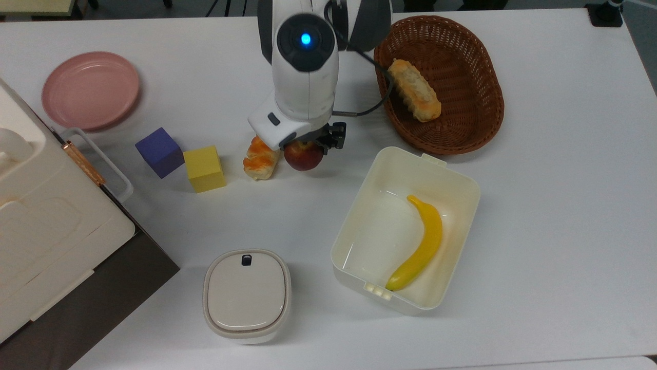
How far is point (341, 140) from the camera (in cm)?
78.4
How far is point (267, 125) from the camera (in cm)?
65.8
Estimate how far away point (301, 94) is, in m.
0.572
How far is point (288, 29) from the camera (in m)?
0.530
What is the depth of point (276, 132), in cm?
65.4
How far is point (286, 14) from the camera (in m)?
0.549
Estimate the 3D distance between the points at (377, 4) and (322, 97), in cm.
13.9
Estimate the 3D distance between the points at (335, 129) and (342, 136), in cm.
1.8
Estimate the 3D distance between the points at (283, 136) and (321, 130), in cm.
8.8
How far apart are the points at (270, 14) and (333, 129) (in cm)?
24.0
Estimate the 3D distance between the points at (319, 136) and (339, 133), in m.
0.048
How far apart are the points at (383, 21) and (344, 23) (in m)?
0.053
